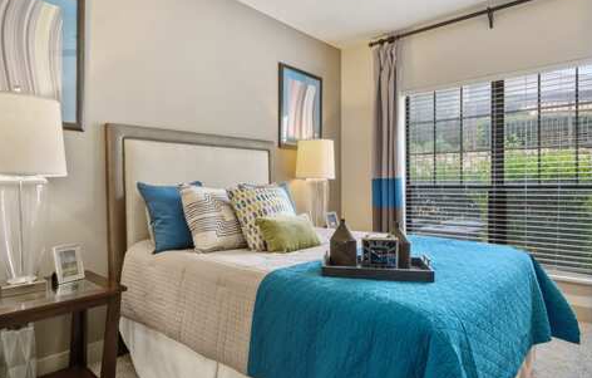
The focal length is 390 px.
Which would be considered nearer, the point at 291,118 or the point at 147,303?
the point at 147,303

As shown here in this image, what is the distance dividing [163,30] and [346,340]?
2458mm

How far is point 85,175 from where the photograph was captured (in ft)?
7.49

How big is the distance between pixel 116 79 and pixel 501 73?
3.10m

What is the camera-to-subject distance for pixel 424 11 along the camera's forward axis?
3.59 m

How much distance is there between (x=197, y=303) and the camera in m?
1.76

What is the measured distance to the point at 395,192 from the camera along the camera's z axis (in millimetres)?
3953

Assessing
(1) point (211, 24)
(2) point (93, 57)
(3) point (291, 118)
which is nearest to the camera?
(2) point (93, 57)

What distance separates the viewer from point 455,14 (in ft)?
11.9

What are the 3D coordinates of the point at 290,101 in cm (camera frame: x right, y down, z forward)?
(-6, -85, 378)

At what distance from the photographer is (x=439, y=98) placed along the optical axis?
3.89m

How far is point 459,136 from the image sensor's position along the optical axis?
3.77 meters

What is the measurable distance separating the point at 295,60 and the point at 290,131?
2.31ft

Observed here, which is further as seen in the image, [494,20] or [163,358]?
[494,20]

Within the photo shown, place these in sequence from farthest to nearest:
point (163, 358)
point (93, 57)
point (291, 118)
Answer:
point (291, 118) > point (93, 57) > point (163, 358)

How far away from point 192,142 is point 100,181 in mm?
706

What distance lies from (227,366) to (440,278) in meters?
0.96

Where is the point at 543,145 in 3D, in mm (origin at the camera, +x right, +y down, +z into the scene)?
(2068, -364, 3318)

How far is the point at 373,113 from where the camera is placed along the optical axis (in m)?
4.12

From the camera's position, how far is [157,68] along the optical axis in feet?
8.82

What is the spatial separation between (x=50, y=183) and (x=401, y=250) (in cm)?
192

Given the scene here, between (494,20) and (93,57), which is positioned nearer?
(93,57)

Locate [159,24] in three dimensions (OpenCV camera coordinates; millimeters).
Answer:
(-955, -1146, 2704)
